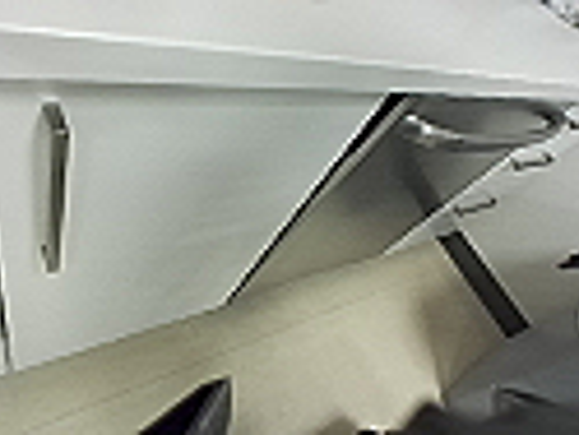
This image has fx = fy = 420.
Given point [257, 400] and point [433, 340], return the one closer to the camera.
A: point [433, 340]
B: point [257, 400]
B
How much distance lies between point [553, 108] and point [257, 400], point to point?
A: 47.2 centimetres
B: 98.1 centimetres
B
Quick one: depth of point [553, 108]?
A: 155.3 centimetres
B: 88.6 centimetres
B
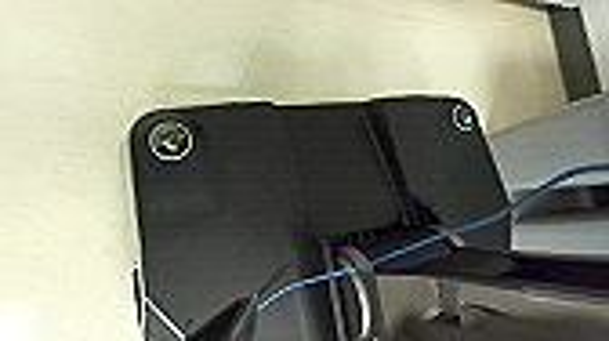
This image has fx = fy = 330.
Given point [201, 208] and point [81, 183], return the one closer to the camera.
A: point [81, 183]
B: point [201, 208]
B
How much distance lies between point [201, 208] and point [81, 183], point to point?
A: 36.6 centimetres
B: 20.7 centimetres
A
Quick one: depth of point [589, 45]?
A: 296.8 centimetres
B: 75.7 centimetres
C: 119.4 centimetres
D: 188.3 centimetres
C
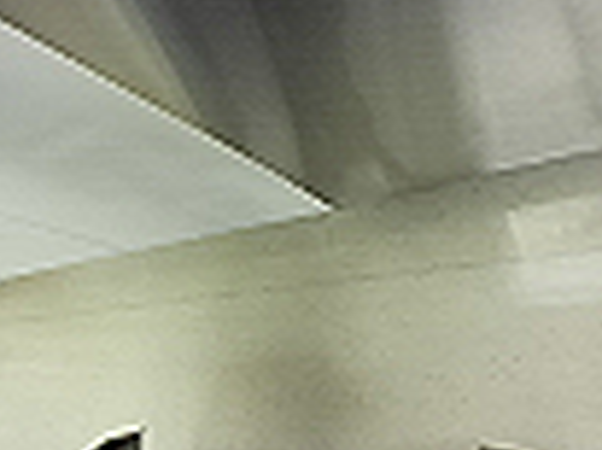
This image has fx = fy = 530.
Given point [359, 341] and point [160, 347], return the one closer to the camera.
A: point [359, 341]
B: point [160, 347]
A
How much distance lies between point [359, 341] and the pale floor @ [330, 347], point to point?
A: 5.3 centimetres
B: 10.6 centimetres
A
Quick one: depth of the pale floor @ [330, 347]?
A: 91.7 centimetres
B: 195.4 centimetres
A
